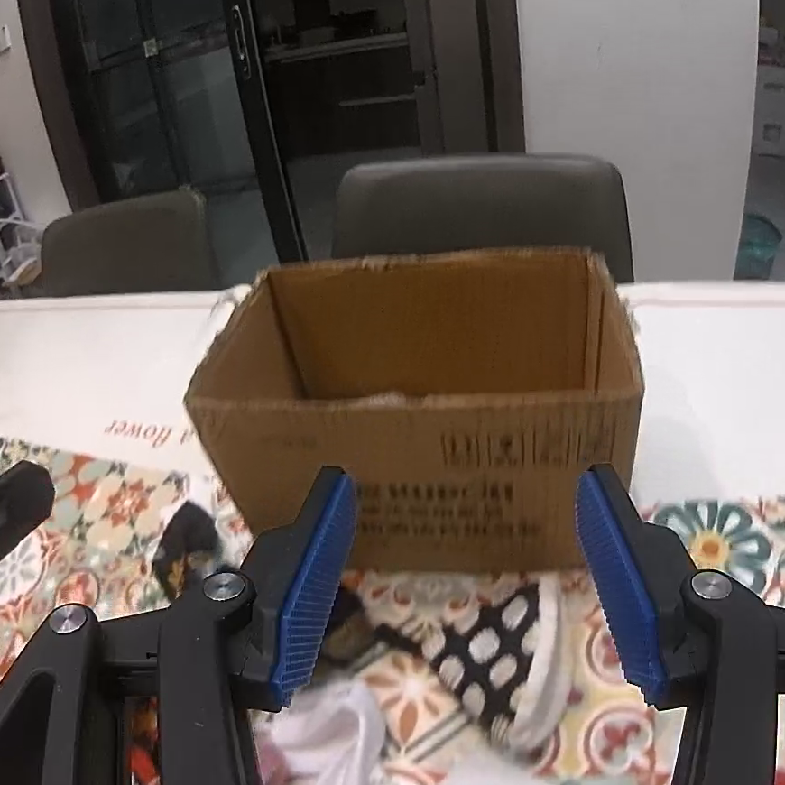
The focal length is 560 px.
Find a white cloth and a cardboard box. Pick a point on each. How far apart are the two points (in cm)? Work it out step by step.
White cloth: at (328, 735), depth ≈ 23.9 cm
Cardboard box: at (509, 336), depth ≈ 39.2 cm
Offset in the image plane ≈ 24.1 cm
Depth offset = 39.2 - 23.9 = 15.3 cm
Straight-line distance = √(offset in the image plane² + depth offset²) = √(24.1² + 15.3²) = 28.5 cm
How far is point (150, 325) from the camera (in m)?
0.625
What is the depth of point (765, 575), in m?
0.299
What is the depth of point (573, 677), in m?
0.266
